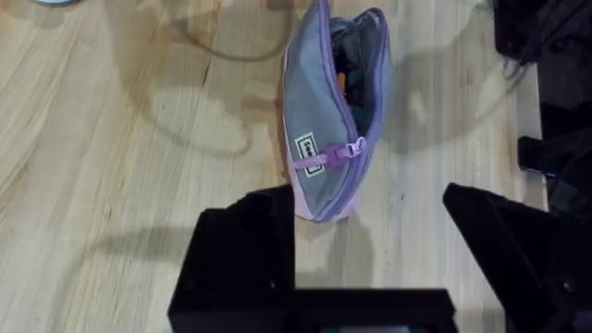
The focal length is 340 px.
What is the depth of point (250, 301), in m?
0.096
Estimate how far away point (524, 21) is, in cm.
48.0
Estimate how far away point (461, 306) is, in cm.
37.3
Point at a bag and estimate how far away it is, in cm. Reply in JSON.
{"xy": [323, 110], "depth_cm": 30.2}
